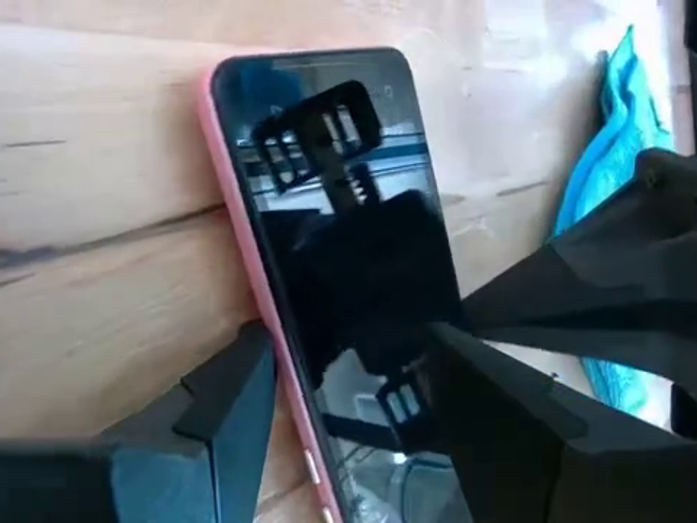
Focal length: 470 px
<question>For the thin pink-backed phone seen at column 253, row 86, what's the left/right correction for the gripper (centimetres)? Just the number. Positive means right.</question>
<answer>-2.2</answer>
